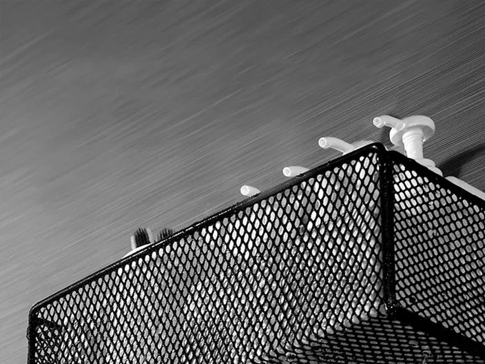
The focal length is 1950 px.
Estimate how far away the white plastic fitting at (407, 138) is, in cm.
142.7
